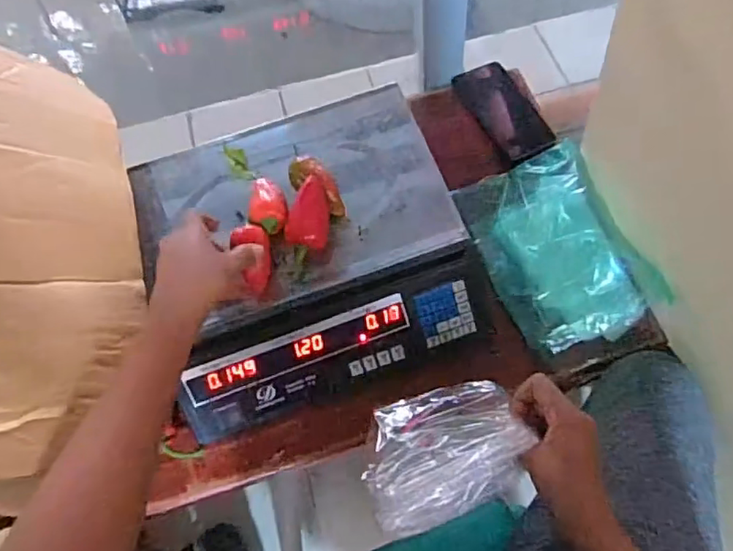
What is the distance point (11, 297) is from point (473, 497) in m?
0.40

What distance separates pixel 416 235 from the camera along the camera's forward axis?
1.960 feet

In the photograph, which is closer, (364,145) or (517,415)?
(517,415)

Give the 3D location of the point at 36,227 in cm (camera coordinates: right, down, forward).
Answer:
(-28.7, -4.3, 51.6)

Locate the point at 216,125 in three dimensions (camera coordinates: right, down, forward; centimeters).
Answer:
(-32.3, -32.7, 126.0)

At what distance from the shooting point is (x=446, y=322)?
617 mm

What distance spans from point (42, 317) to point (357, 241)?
0.944ft

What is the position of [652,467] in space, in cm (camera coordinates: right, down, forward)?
(26.1, 17.4, 51.3)

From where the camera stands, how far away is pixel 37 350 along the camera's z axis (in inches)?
18.13

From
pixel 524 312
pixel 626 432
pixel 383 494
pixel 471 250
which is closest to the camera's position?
pixel 383 494

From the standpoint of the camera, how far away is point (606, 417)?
0.55 m

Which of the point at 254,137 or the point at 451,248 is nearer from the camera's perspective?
the point at 451,248

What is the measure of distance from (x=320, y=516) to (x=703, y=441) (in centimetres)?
64.1

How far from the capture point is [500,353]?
0.62 m

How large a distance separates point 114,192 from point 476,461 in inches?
16.73

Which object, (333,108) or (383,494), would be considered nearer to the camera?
(383,494)

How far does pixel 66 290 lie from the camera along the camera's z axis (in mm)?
495

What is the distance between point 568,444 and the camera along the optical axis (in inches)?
18.17

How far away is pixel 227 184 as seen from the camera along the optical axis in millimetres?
641

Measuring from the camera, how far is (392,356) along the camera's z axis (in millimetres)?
624

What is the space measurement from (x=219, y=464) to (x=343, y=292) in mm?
228

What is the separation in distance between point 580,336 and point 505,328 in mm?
83

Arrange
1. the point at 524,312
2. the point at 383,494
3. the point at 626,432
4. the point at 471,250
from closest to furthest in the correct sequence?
1. the point at 383,494
2. the point at 626,432
3. the point at 524,312
4. the point at 471,250
